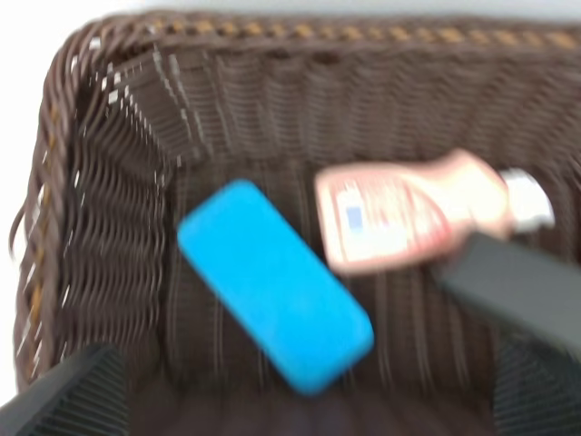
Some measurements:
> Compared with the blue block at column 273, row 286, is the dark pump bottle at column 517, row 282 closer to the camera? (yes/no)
yes
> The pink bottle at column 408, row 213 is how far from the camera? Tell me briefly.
Approximately 27 centimetres.
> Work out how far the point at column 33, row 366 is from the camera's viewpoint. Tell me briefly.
About 21 centimetres from the camera.
